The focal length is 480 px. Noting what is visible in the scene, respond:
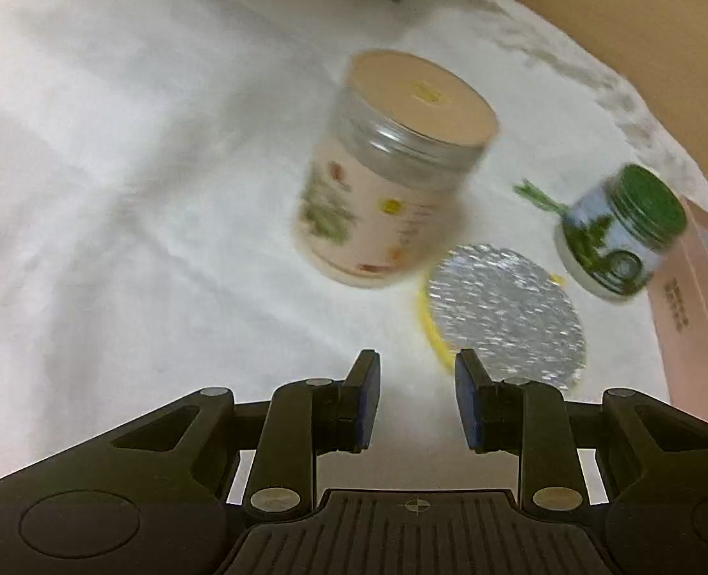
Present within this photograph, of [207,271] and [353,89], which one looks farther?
[207,271]

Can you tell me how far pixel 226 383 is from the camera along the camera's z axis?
0.203 m

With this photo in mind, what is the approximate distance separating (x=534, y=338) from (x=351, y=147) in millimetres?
167

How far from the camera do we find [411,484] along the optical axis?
0.201 metres

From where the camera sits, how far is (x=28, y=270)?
190 mm

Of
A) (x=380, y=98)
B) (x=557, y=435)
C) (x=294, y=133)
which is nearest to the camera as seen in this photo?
(x=557, y=435)

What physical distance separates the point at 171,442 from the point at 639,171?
0.334 meters

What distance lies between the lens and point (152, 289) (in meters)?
0.216

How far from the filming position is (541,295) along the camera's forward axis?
0.300 m

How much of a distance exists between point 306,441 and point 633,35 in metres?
0.450

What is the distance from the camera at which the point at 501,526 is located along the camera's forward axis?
55 mm

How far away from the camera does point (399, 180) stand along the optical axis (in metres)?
0.191

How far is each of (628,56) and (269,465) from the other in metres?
0.457

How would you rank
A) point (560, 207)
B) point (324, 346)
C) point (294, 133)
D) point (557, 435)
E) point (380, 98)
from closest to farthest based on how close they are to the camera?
point (557, 435)
point (380, 98)
point (324, 346)
point (294, 133)
point (560, 207)

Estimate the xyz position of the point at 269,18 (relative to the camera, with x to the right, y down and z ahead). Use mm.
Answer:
(-76, -214, 339)

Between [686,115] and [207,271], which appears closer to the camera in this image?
[207,271]

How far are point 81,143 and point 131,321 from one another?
0.355ft

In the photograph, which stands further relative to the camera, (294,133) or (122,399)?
(294,133)

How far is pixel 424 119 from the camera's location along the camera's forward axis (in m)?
0.179

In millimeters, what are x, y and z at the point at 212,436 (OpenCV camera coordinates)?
(-27, 27, 82)

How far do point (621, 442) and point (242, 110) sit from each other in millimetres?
272

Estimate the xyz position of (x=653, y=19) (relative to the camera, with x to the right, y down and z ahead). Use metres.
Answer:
(0.267, -0.244, 0.320)

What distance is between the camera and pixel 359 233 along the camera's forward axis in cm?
22.0
